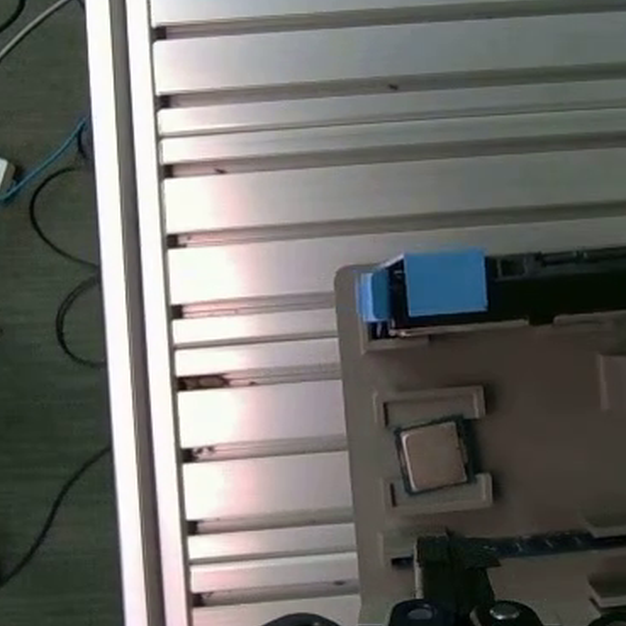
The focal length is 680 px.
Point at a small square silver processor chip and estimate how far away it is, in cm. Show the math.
Position in the image: (431, 448)
Opposite edges: (401, 462), (466, 449)
Size in pixels = √((466 − 401)² + (462 − 449)²) = 66 px
Actual size ≈ 3.5 cm
Depth = focal length × actual size / size in pixels = 680 × 3.5 / 66 = 36.1 cm
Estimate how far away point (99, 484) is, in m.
1.20
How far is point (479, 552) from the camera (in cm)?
15.5
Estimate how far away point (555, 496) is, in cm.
36.9
